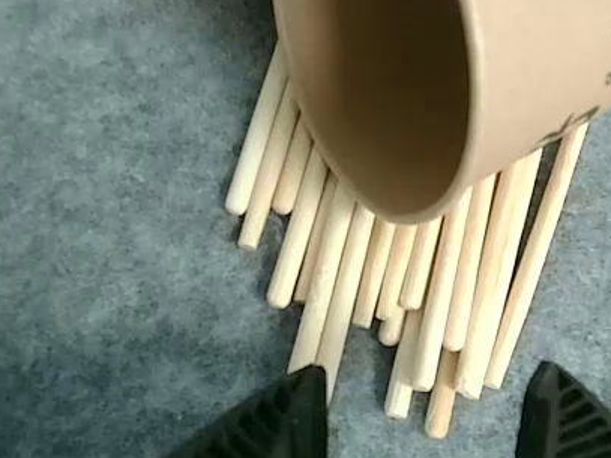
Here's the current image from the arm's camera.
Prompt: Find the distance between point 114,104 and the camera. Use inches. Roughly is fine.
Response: About 7 inches.

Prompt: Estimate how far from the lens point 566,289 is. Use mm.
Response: About 181 millimeters.

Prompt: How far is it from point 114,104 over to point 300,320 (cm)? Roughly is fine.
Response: About 7 centimeters.

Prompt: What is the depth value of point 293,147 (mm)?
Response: About 176 millimeters.

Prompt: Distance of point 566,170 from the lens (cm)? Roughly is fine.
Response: About 19 centimeters.

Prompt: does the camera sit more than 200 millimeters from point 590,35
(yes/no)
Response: No.

